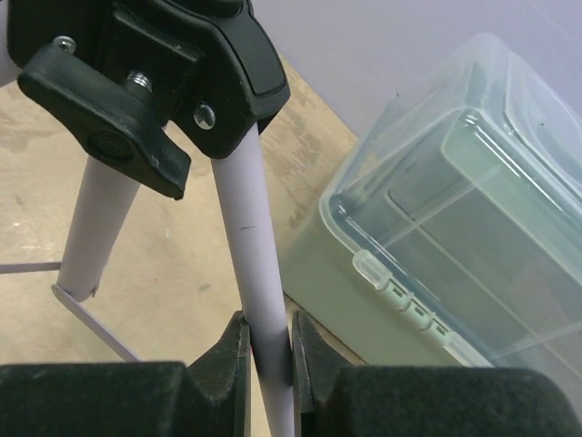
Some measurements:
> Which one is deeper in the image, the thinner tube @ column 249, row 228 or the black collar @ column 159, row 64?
The thinner tube
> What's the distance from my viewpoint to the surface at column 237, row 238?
~4.4 inches
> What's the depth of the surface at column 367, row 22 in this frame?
~19.0 inches
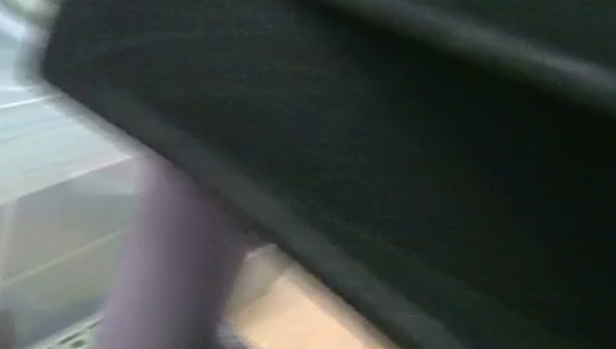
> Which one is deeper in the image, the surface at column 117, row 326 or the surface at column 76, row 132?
The surface at column 76, row 132
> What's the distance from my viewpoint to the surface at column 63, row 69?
~3.3 inches
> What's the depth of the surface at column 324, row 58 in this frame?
~2.9 inches
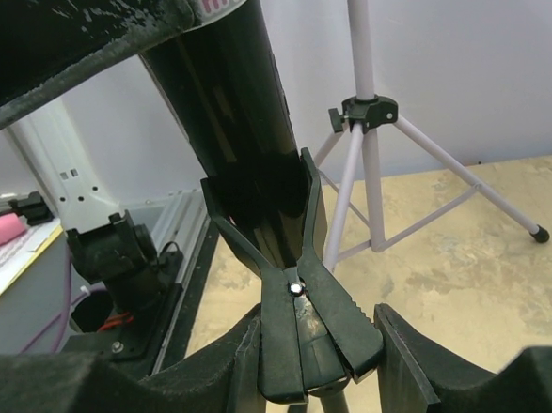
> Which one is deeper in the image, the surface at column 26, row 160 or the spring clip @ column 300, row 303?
The surface at column 26, row 160
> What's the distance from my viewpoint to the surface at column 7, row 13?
~3.5 inches
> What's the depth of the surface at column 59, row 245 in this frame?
~30.2 inches
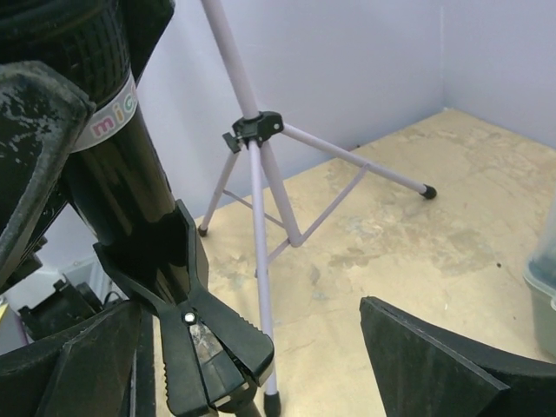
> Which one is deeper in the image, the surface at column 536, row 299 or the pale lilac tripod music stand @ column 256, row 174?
The pale lilac tripod music stand @ column 256, row 174
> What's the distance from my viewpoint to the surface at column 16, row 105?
~3.1 inches
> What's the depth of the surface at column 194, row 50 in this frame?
~25.8 inches
